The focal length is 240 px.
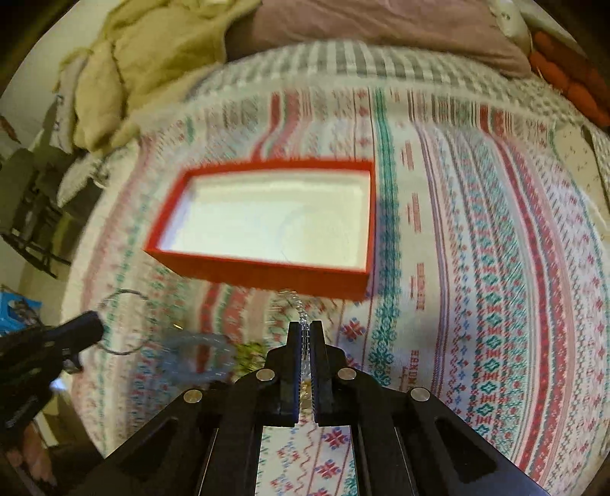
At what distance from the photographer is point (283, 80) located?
268mm

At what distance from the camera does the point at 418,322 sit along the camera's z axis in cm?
15.7

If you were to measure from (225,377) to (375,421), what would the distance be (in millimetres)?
148

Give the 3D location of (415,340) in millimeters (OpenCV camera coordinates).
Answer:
(80, 52, 153)

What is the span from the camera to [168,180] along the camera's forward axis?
10.73 inches

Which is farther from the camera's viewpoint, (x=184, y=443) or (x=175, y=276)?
(x=175, y=276)

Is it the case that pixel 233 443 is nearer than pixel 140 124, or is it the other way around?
pixel 233 443

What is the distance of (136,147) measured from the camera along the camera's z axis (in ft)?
1.174

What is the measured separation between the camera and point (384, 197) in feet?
0.673

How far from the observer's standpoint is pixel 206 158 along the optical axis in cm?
27.0

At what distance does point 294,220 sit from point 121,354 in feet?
0.791

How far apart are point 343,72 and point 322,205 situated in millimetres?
264

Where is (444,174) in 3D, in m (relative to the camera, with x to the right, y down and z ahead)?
(0.141, -0.095, 0.195)

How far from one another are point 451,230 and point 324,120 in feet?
0.722

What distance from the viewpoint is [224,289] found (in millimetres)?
197

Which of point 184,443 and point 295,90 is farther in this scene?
point 295,90

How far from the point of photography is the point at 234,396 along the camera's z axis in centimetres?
6.9

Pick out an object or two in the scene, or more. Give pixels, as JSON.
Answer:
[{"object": "bluish bracelet", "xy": [198, 356]}, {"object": "thin wire hoop", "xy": [122, 322]}, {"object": "thin silver chain", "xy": [300, 312]}]
